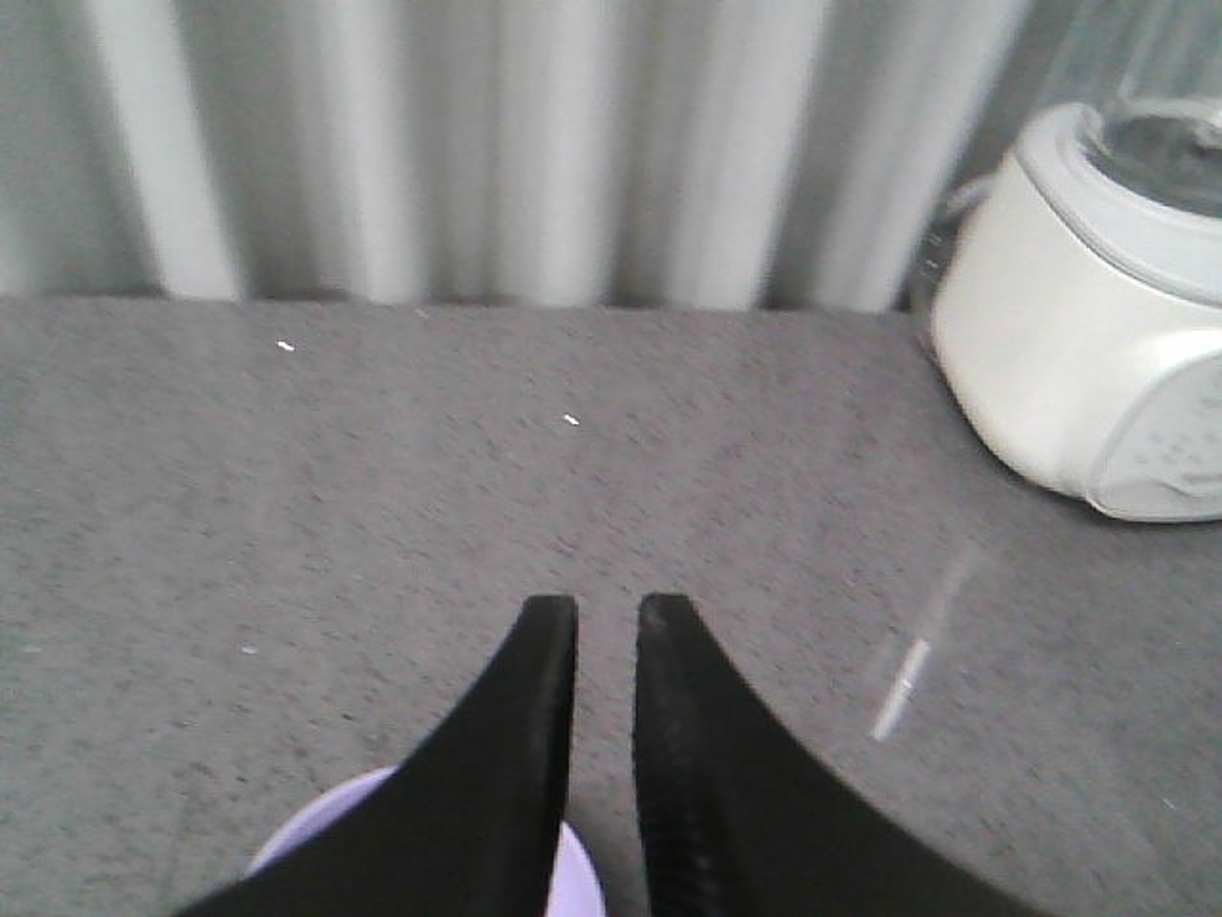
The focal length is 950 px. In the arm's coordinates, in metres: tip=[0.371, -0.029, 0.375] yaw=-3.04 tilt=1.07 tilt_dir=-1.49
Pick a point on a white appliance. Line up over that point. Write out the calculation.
White appliance: at (1079, 297)
Where the gripper would land: below the image
Gap right in the image ≈ 0.253 m
Gap up in the image ≈ 0.312 m
Image right, in the arm's axes = (cos(yaw), sin(yaw)) = (cos(-3.04), sin(-3.04)) = (-0.995, -0.101)
Image up, in the arm's axes = (-sin(yaw), cos(yaw)) = (0.101, -0.995)
Move = gap right · image right + gap up · image up = 0.253 · (-0.995, -0.101) + 0.312 · (0.101, -0.995) = (-0.220, -0.336) m
Goal = tip + move = (0.371, -0.029) + (-0.220, -0.336) = (0.151, -0.365) m
Length of the move = √((-0.220)² + (-0.336)²) = 0.402 m
Lined up already (within 0.02 m)? 0.402 ≥ 0.02, so no
